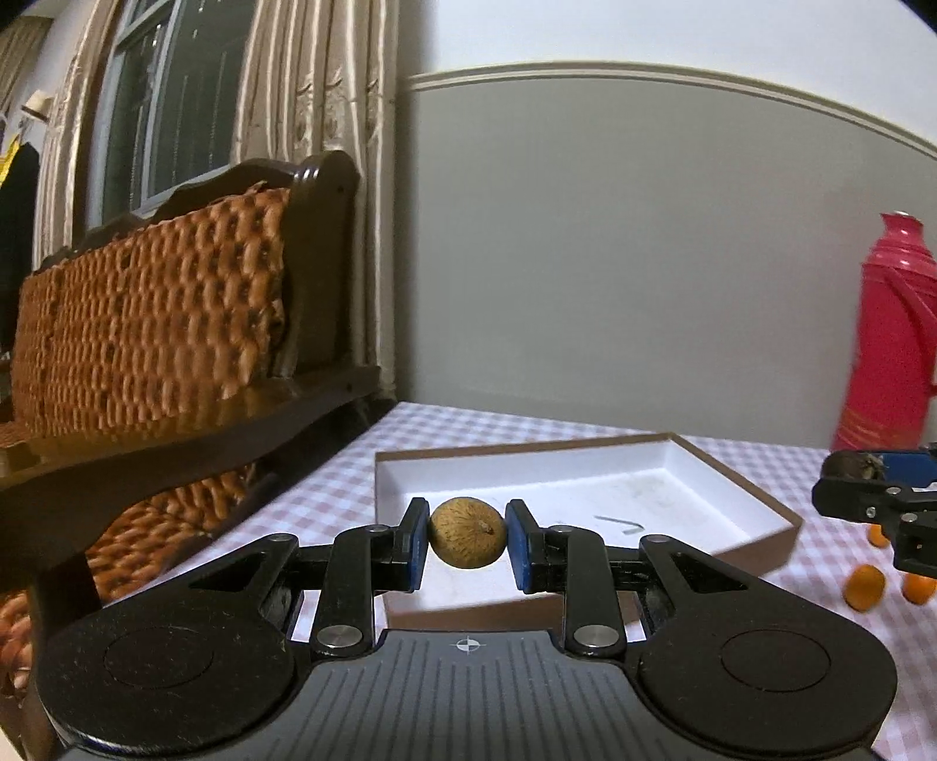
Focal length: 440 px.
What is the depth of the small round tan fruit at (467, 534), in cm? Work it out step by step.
Physical span ≈ 2.3 cm
Edge pixels: (467, 497), (467, 569)
Span in the image = 569 − 497 = 72 px
Distance = focal length × physical span ÷ span in the image = 440 × 2.3 ÷ 72 = 14.1 cm
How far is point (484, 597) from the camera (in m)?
0.280
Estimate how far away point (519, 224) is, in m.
0.614
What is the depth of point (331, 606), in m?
0.069
